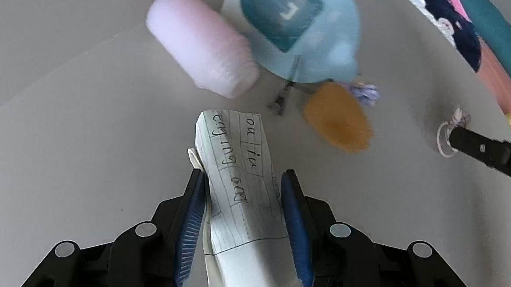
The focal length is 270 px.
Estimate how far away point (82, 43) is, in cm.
15.8
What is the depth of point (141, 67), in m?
0.169
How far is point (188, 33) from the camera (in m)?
0.146
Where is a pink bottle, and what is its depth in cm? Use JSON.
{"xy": [207, 48], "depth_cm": 14.5}
